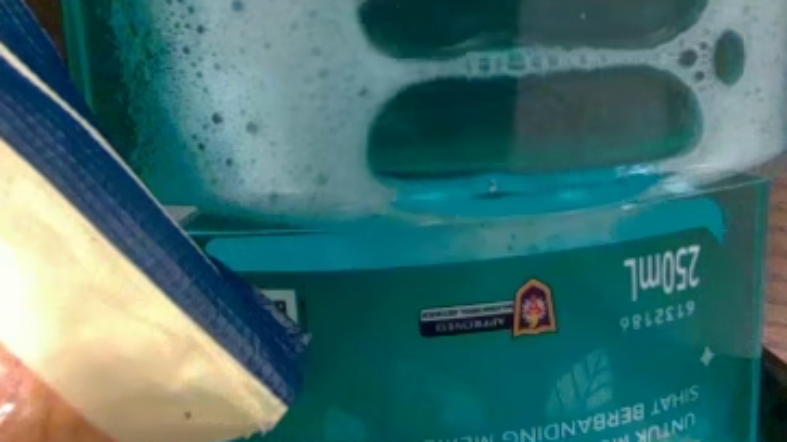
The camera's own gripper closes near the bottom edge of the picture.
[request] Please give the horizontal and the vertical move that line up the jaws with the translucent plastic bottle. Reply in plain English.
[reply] The end effector points straight at the translucent plastic bottle after shifting 0.001 m left and 0.057 m up.
